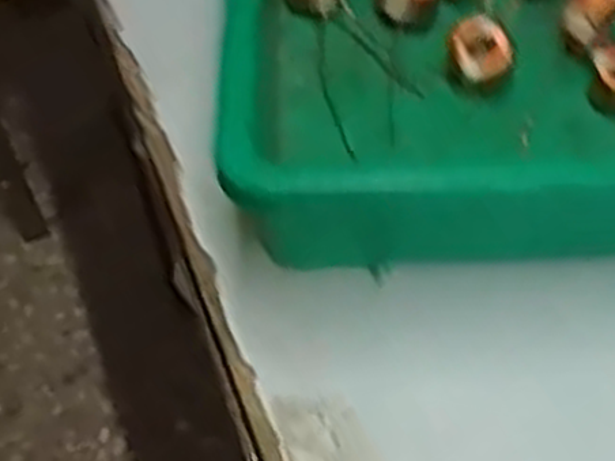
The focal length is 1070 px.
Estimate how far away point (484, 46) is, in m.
0.391
